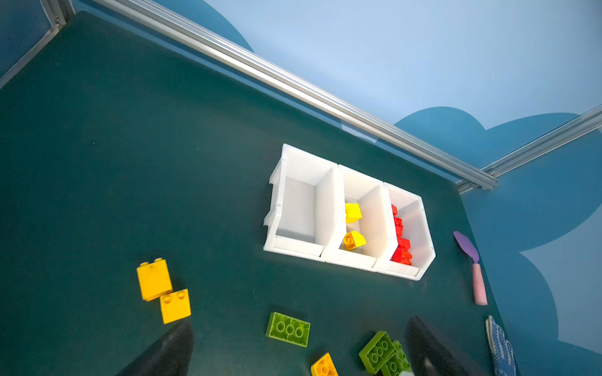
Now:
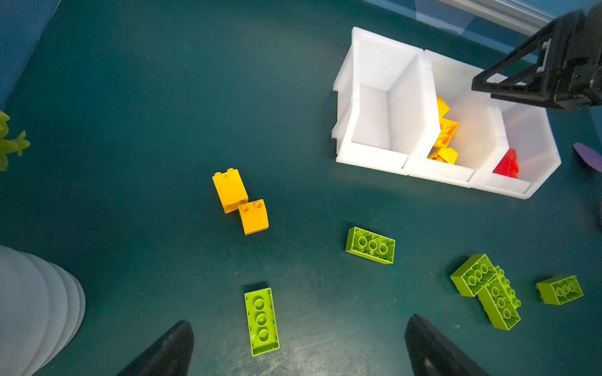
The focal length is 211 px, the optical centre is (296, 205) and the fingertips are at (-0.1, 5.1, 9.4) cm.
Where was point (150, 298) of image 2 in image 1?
out of view
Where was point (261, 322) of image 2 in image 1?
out of view
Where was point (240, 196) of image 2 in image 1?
[163, 287]
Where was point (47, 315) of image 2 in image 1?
out of view
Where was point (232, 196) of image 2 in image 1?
[155, 288]
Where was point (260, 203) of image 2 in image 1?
[183, 294]
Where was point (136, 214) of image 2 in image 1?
[41, 307]
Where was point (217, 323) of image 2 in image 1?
out of view
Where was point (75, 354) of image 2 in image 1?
out of view
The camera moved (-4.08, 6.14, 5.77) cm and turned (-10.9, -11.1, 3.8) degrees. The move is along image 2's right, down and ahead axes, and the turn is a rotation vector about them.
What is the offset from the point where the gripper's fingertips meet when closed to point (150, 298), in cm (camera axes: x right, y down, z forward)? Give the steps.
In image 1: out of view, so can't triangulate
Depth by eye ≈ 23.5 cm
Right of the camera ≈ -16.3 cm
Down from the camera ≈ 9.5 cm
From the fingertips = (right, down, depth) − fingertips = (-16.3, 9.5, 23.5) − (-0.1, 5.1, 9.4) = (-16.2, 4.4, 14.1) cm
Is that point where the fingertips would close? no
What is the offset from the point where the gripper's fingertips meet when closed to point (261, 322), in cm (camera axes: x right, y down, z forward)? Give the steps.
In image 1: out of view, so can't triangulate
Depth by eye ≈ 24.6 cm
Right of the camera ≈ -4.1 cm
Down from the camera ≈ 12.6 cm
From the fingertips = (right, down, depth) − fingertips = (-4.1, 12.6, 24.6) − (-0.1, 5.1, 9.4) = (-4.0, 7.5, 15.2) cm
Is that point where the fingertips would close? no
